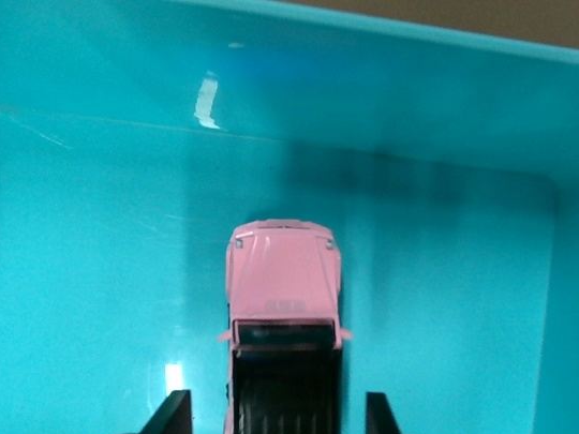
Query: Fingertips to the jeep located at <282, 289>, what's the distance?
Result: 5.1 centimeters.
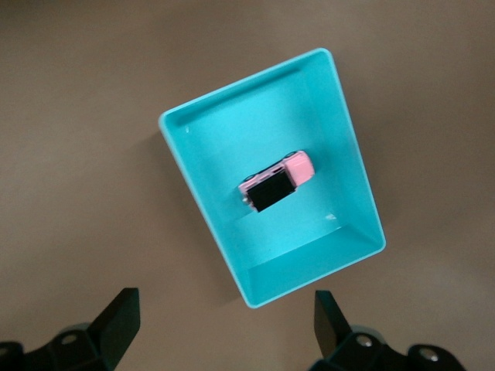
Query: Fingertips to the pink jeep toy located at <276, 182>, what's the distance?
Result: 33.0 centimeters.
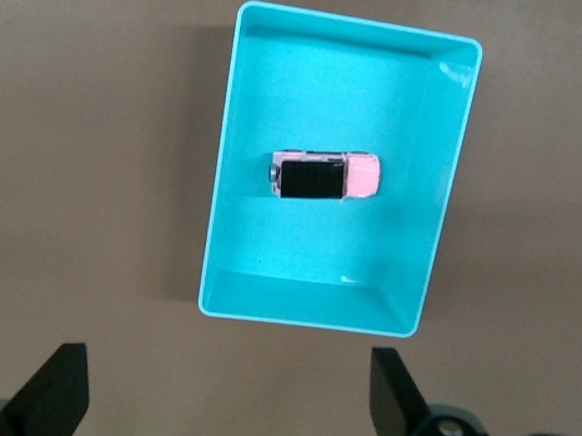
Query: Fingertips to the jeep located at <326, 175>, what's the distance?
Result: 39.4 centimeters.
